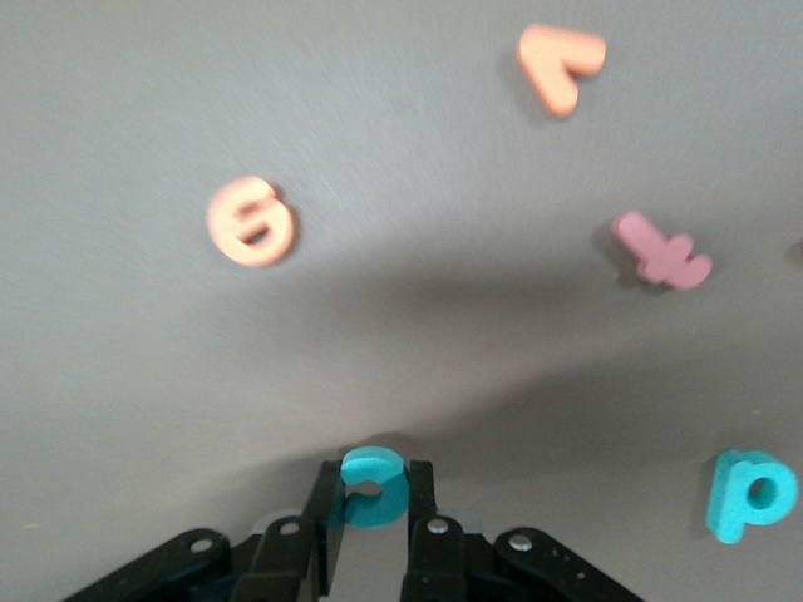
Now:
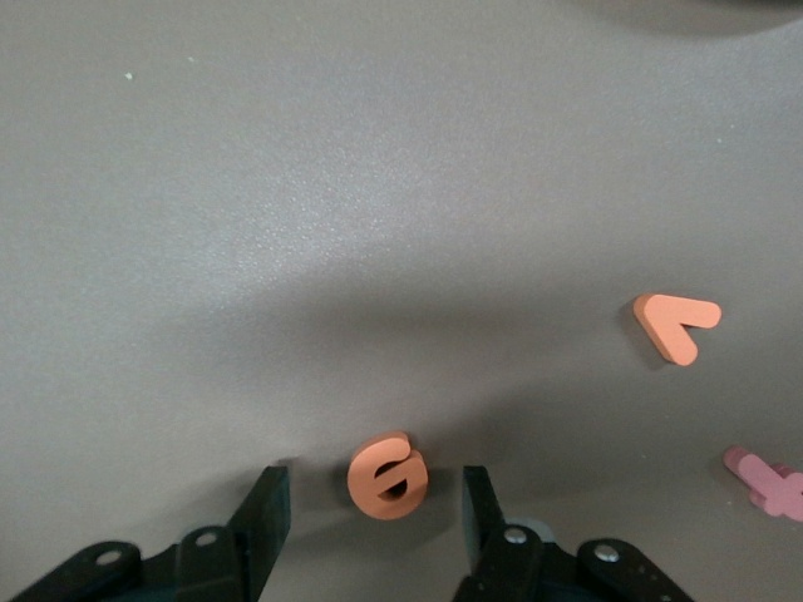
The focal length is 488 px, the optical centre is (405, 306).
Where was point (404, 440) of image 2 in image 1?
[265, 182]
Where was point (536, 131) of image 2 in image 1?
out of view
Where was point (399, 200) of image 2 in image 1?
out of view
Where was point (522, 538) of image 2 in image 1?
on the gripper
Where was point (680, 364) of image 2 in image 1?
[560, 111]
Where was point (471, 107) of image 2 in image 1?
out of view
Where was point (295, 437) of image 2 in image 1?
[163, 184]
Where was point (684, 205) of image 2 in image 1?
out of view
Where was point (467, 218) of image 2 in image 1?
out of view
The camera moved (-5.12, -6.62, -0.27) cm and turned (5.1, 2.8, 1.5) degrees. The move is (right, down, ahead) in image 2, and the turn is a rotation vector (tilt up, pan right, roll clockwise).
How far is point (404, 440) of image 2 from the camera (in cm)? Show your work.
Match in image 1: (265, 182)
Lens distortion: small
With the camera's turn undone = (265, 182) rotated by (-5.1, -2.8, -1.5) degrees = (239, 230)
Parallax in y = 230 - 440 = -210 px
Pixels from centre = 230 - 306 = -76 px
Depth = (focal length * move down - pixels from centre * move ahead) / parallax = (488 * (-6.62) - (-76) * (-0.27)) / (-210) = (-3230.56 - 20.52) / (-210) = -3251.08 / (-210) = 15.5 cm
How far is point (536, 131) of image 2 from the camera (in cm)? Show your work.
Match in image 1: out of view, so can't triangulate
Estimated depth: about 15.6 cm
